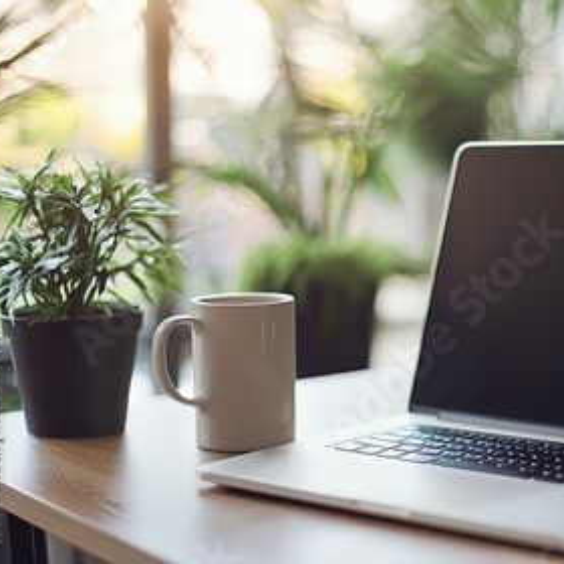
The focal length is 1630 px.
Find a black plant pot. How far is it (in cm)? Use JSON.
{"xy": [75, 371], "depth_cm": 113.0}
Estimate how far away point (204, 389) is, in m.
1.099
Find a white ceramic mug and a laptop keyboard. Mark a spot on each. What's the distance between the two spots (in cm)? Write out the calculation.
White ceramic mug: at (236, 369), depth ~ 109.1 cm
Laptop keyboard: at (526, 458), depth ~ 102.8 cm
Gap in the image plane ~ 19.9 cm
Depth gap = 109.1 - 102.8 = 6.3 cm
Distance = sqrt(gap in the image plane**2 + depth gap**2) = sqrt(19.9**2 + 6.3**2) = 20.9 cm
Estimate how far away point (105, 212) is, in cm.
115.3
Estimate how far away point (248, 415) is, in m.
1.091
